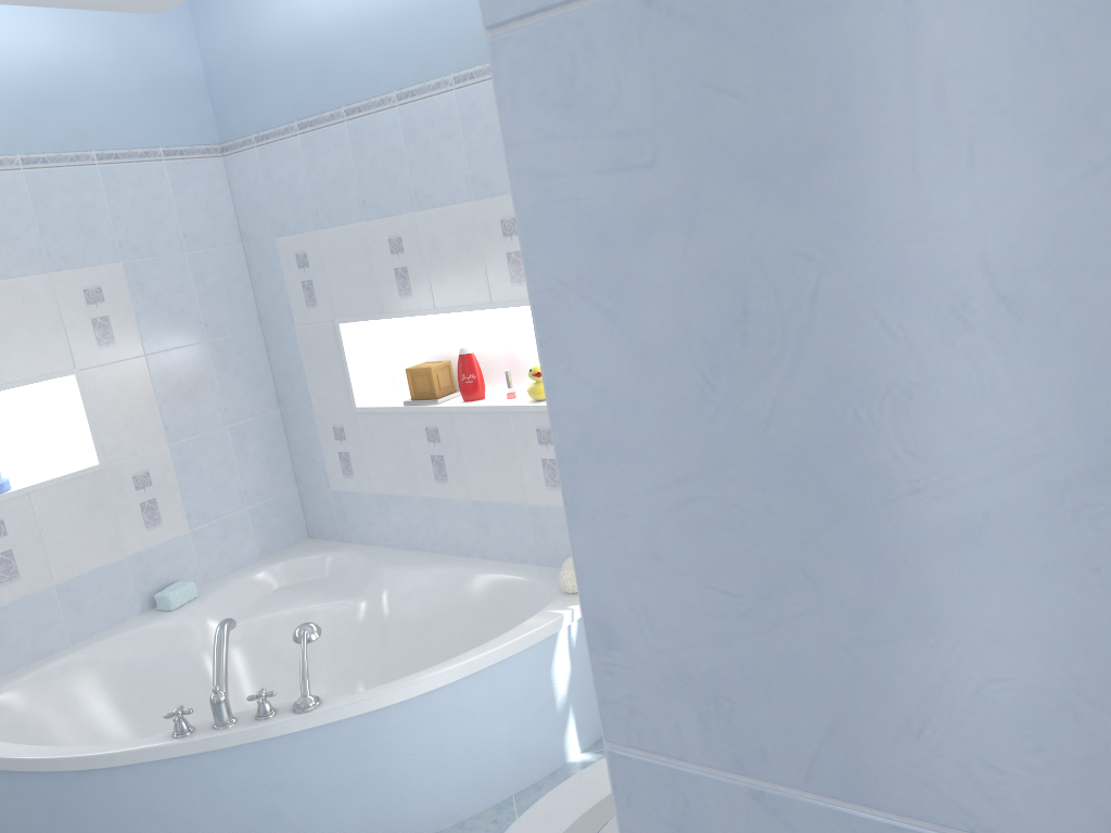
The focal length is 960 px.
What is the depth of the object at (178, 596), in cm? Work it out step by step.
Edges: (156, 606), (195, 584)
Actual size ≈ 16.1 cm
Apparent size = sqrt((195 - 156)^2 + (606 - 584)^2) = 45 px
Depth = focal length * actual size / apparent size = 960 * 16.1 / 45 = 343.5 cm
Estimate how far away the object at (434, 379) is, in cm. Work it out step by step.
Edges: (408, 386), (454, 378)
Actual size ≈ 16.9 cm
Apparent size = sqrt((454 - 408)^2 + (386 - 378)^2) = 47 px
Depth = focal length * actual size / apparent size = 960 * 16.9 / 47 = 345.2 cm
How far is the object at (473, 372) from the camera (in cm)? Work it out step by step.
Edges: (465, 348), (474, 401)
Actual size ≈ 18.3 cm
Apparent size = sqrt((474 - 465)^2 + (401 - 348)^2) = 54 px
Depth = focal length * actual size / apparent size = 960 * 18.3 / 54 = 325.3 cm
